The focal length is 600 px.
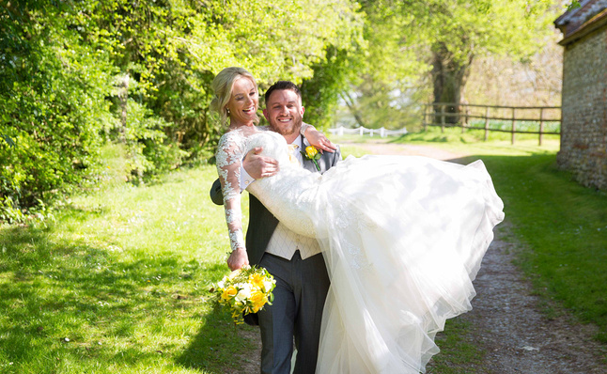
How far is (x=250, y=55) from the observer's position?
15.5m

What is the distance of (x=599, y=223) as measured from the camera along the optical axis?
12.2 m

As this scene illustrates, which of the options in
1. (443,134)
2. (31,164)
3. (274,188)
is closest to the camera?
(274,188)

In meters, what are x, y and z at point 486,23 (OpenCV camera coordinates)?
(8.06, -7.20, 26.70)

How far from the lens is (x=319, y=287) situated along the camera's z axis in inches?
143

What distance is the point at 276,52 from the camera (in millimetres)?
16124

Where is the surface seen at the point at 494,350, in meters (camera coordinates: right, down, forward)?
(1.99, 1.70, 6.35)

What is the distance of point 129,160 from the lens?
47.9 ft

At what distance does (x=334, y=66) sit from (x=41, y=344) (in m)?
22.0

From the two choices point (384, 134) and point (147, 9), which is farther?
point (384, 134)

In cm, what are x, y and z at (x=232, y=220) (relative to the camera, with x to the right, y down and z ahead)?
(-40, 19, 335)

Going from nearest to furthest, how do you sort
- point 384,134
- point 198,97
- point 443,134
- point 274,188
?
point 274,188 < point 198,97 < point 443,134 < point 384,134

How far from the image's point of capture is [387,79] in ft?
105

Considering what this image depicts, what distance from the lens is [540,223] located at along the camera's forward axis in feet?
41.9

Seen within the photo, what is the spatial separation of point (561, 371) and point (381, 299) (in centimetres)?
326

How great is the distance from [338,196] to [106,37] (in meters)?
11.0

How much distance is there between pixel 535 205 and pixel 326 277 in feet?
40.6

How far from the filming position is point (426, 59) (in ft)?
113

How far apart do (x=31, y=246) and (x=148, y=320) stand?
3308 mm

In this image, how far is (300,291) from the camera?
3575mm

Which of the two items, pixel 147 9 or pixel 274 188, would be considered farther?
pixel 147 9

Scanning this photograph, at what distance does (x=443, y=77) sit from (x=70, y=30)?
1029 inches

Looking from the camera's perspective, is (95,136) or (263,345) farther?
(95,136)
